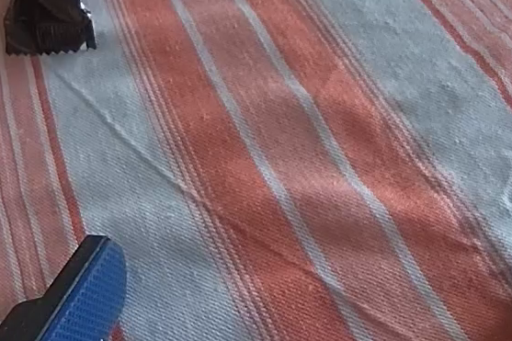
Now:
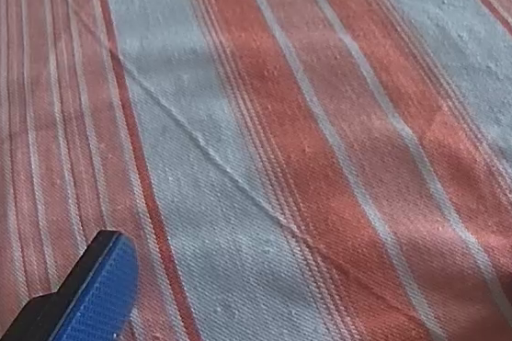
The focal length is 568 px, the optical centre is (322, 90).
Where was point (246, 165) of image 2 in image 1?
[149, 137]
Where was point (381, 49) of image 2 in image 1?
[278, 14]
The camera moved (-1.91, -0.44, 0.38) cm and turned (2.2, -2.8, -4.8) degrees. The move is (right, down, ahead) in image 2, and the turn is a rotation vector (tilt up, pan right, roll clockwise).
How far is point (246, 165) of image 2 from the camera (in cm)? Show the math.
Same point in image 1: (149, 137)
Lens distortion: too large to triangulate
Estimated depth ≈ 13.3 cm
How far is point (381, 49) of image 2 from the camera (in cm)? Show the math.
Same point in image 1: (278, 14)
Lens distortion: small
Corrected for the turn = (278, 14) rotated by (-2.2, 2.8, 4.8) degrees = (311, 34)
Shift in x = 311 - 381 = -70 px
Pixels from centre = 311 - 322 = -11 px
Depth = (focal length · move right - pixels from centre · move ahead) / shift = (568 · (-1.91) - (-11) · 0.38) / (-70) = (-1084.88 - (-4.18)) / (-70) = -1080.7 / (-70) = 15.4 cm
